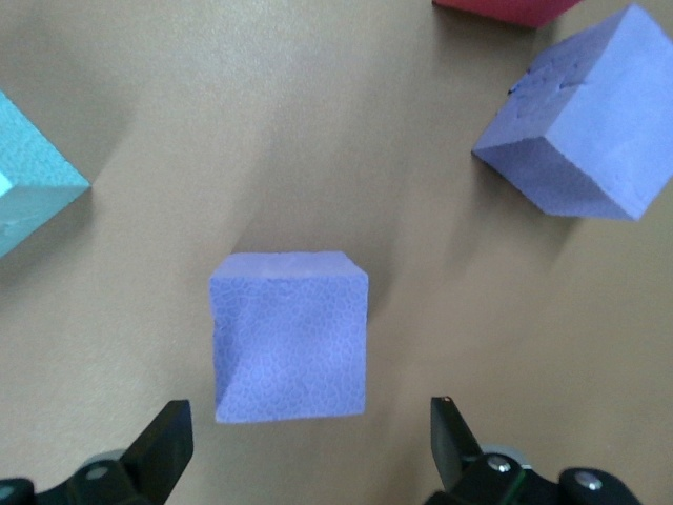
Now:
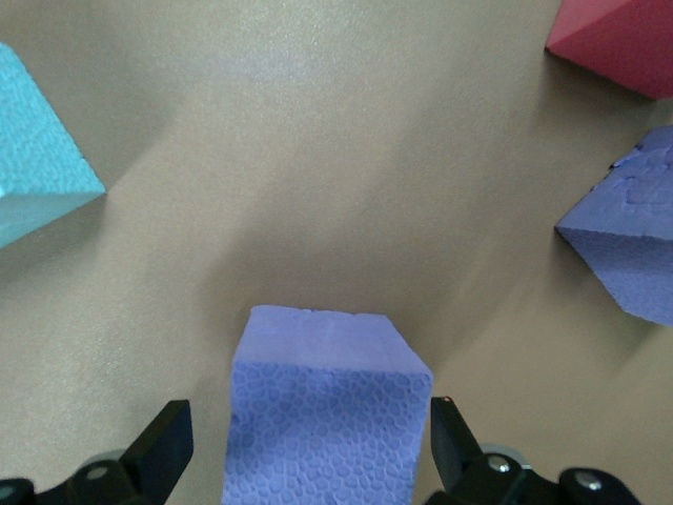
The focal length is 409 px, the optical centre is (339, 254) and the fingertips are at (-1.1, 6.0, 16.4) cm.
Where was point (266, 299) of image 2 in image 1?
[239, 249]
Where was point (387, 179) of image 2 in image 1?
[320, 135]
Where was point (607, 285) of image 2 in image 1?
[524, 192]
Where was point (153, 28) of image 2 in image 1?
[102, 44]
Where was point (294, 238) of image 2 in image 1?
[253, 197]
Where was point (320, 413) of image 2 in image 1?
[282, 313]
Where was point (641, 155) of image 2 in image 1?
[529, 76]
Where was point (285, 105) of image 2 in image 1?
[223, 88]
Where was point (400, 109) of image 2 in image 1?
[320, 75]
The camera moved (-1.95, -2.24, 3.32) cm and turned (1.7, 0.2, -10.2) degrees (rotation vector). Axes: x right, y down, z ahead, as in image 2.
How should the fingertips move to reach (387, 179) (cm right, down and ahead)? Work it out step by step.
Same point in image 1: (320, 135)
Lens distortion: small
Corrected for the turn = (320, 135) rotated by (-1.7, -0.2, 10.2) degrees = (339, 146)
Disparity in x = 339 - 387 = -48 px
Pixels from centre = 339 - 339 = 0 px
Depth = (focal length * move right - pixels from centre * move ahead) / disparity = (409 * (-1.95) - 0 * 3.32) / (-48) = (-797.55 - 0) / (-48) = -797.55 / (-48) = 16.6 cm
Right of the camera = (x - centre x) * depth / focal length = (387 - 339) * 16.6 / 409 = 1.9 cm
Down from the camera = (y - centre y) * depth / focal length = (179 - 254) * 16.6 / 409 = -3.0 cm
Offset = (right, down, depth) - fingertips = (1.9, -3.0, 16.6) - (-1.1, 6.0, 16.4) = (3.0, -9.0, 0.2) cm
Between the fingers? no
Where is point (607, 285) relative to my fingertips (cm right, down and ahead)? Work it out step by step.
Same point in image 1: (524, 192)
Lens distortion: small
Corrected for the turn = (524, 192) rotated by (-1.7, -0.2, 10.2) degrees = (529, 238)
Disparity in x = 529 - 607 = -78 px
Pixels from centre = 529 - 339 = 190 px
Depth = (focal length * move right - pixels from centre * move ahead) / disparity = (409 * (-1.95) - 190 * 3.32) / (-78) = (-797.55 - 630.8) / (-78) = -1428.35 / (-78) = 18.3 cm
Right of the camera: about 12.2 cm
Down from the camera: about 1.4 cm
Offset = (right, down, depth) - fingertips = (12.2, 1.4, 18.3) - (-1.1, 6.0, 16.4) = (13.3, -4.6, 1.9) cm
Between the fingers? no
